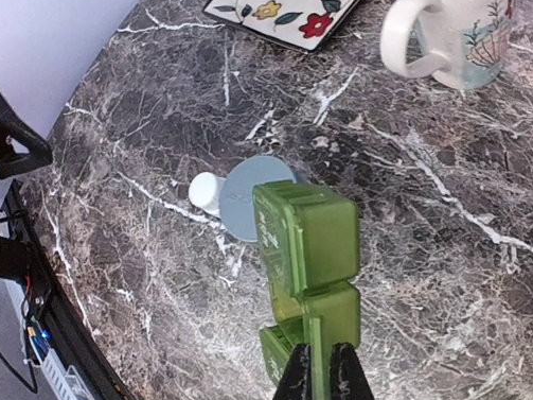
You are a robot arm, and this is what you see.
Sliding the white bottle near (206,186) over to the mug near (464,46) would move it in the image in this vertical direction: up.
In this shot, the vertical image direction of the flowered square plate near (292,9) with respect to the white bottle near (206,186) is up.
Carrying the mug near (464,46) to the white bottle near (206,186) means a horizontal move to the left in the frame.
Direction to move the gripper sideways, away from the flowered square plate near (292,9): right.
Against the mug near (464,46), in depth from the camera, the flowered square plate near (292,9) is farther.
